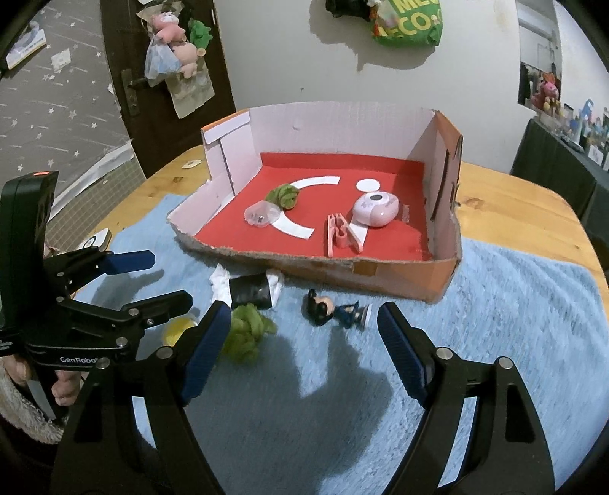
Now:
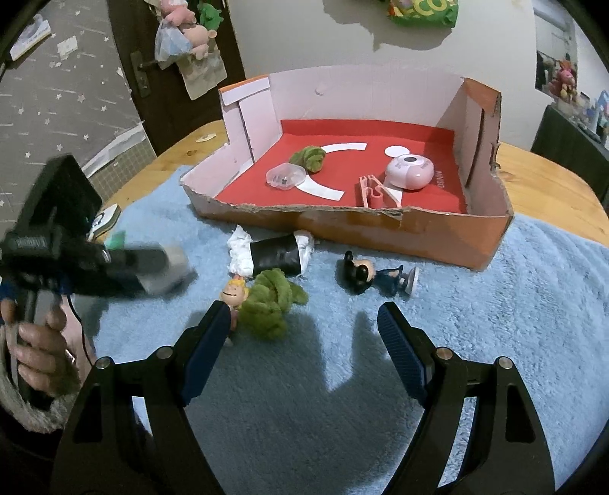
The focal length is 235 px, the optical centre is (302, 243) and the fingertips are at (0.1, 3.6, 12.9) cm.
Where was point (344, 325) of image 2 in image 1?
[307, 351]
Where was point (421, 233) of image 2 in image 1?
[373, 275]
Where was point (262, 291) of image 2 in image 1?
[238, 324]
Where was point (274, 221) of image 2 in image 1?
[249, 261]
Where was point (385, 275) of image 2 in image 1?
[342, 311]
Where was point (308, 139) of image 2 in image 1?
[285, 172]
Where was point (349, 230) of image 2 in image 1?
[314, 270]
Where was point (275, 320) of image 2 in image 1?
[249, 348]
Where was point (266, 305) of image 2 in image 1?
[242, 335]
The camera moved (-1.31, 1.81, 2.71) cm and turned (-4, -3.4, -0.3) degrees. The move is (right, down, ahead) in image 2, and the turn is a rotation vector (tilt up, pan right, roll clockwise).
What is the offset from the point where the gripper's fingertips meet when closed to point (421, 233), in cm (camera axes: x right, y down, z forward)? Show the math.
In image 1: (373, 275)
Lens distortion: too large to triangulate
Estimated depth ≈ 13.0 cm
Right of the camera ≈ 7.2 cm
Down from the camera ≈ -0.6 cm
From the fingertips = (right, down, depth) − fingertips = (7.2, -0.6, 13.0) − (0.1, 3.6, 12.9) = (7.1, -4.2, 0.1) cm
Between the fingers? no
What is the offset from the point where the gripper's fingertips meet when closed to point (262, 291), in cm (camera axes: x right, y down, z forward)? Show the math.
In image 1: (238, 324)
Lens distortion: too large to triangulate
Estimated depth ≈ 13.8 cm
Right of the camera = (x − centre x) × depth ÷ focal length = (262 − 302) × 13.8 ÷ 235 = -2.3 cm
Down from the camera = (y − centre y) × depth ÷ focal length = (291 − 243) × 13.8 ÷ 235 = 2.8 cm
From the fingertips = (right, down, depth) − fingertips = (-2.3, 2.8, 13.8) − (0.1, 3.6, 12.9) = (-2.4, -0.8, 0.9) cm
Between the fingers? maybe
